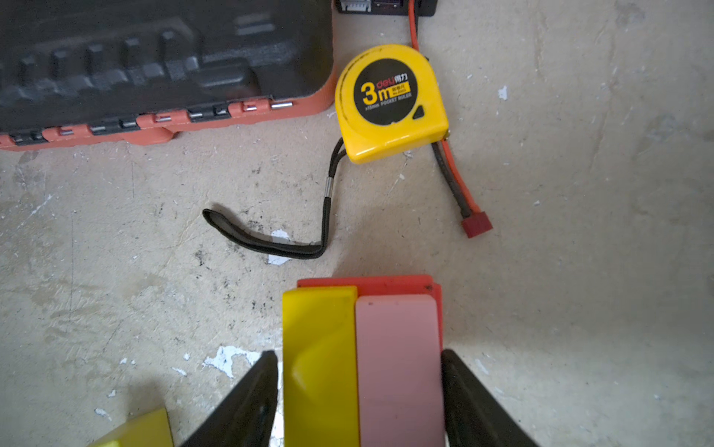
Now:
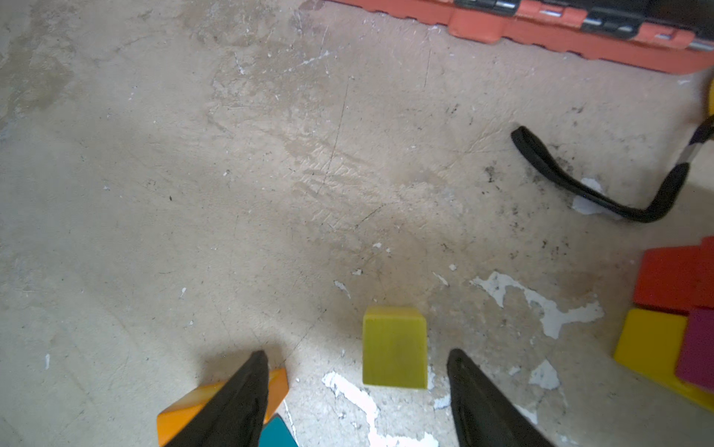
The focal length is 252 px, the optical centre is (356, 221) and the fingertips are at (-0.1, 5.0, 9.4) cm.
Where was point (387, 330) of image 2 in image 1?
out of view
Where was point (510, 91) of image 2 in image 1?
[201, 175]
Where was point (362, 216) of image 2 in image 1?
[106, 339]
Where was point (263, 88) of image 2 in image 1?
[3, 250]
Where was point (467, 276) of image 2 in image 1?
[199, 359]
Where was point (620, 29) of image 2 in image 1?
[219, 114]
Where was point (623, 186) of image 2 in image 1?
[304, 226]
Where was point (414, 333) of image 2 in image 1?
out of view
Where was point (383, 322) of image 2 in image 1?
out of view
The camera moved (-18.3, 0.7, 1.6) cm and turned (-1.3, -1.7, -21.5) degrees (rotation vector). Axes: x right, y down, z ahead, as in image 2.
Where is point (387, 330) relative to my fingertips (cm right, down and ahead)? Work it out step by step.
In image 1: out of view, so can't triangulate
Estimated depth ≈ 12.0 cm
Right of the camera ≈ 1.5 cm
Down from the camera ≈ 4.9 cm
Offset = (right, down, depth) - fingertips = (1.5, 4.9, 12.0) - (-0.1, 5.0, 9.4) = (1.6, -0.1, 2.6) cm
Between the fingers? no
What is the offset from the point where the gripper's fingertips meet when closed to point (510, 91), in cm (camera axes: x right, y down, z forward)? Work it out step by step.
In image 1: (201, 175)
Lens distortion: small
Corrected for the turn = (201, 175) rotated by (1.3, 1.7, 21.5) degrees = (238, 118)
Disparity in x = 238 - 510 = -272 px
Pixels from centre = 238 - 356 = -118 px
Depth = (focal length · move right - pixels from centre · move ahead) / disparity = (252 · (-18.3) - (-118) · 1.6) / (-272) = (-4611.6 - (-188.8)) / (-272) = -4422.8 / (-272) = 16.3 cm
Right of the camera ≈ 10.1 cm
Down from the camera ≈ -7.8 cm
Offset = (right, down, depth) - fingertips = (10.1, -7.8, 16.3) - (-0.1, 5.0, 9.4) = (10.2, -12.8, 6.9) cm
Between the fingers? no
